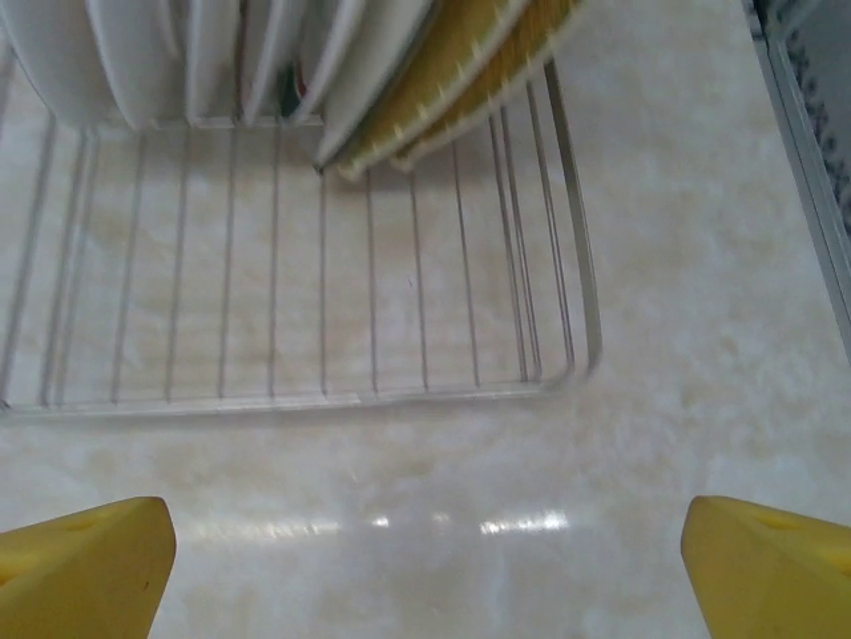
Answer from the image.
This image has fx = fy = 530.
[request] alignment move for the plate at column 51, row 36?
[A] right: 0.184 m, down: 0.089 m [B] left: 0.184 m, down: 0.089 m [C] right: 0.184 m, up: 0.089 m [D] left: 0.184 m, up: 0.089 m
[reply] D
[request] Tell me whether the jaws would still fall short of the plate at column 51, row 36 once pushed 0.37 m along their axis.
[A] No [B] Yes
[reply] A
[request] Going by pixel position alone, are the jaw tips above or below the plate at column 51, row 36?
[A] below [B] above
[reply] A
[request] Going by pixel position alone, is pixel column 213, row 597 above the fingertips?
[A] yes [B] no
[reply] B
